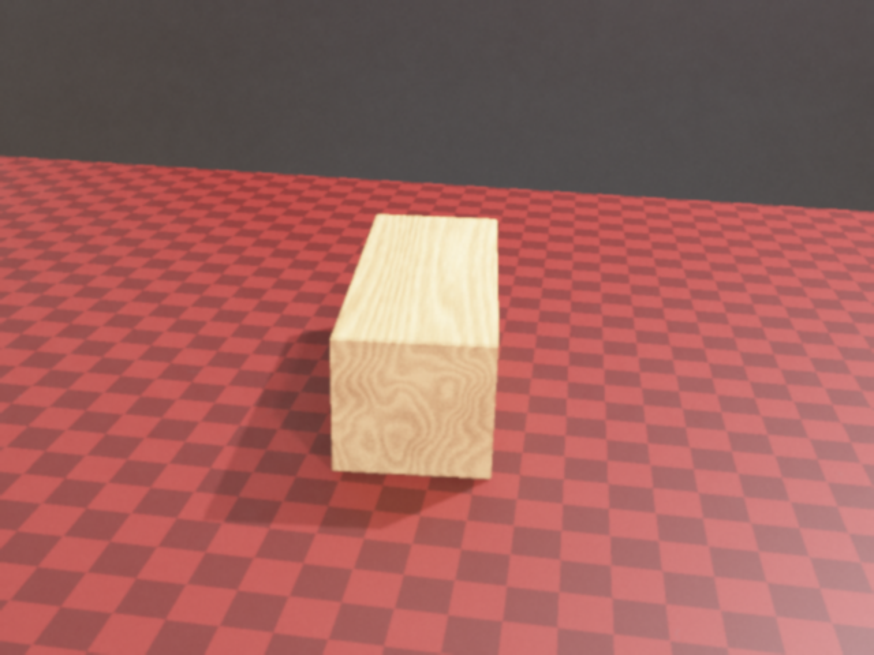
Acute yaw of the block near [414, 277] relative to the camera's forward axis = 2°
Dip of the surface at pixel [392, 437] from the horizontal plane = 90°
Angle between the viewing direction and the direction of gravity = 66°
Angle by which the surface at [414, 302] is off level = 0°
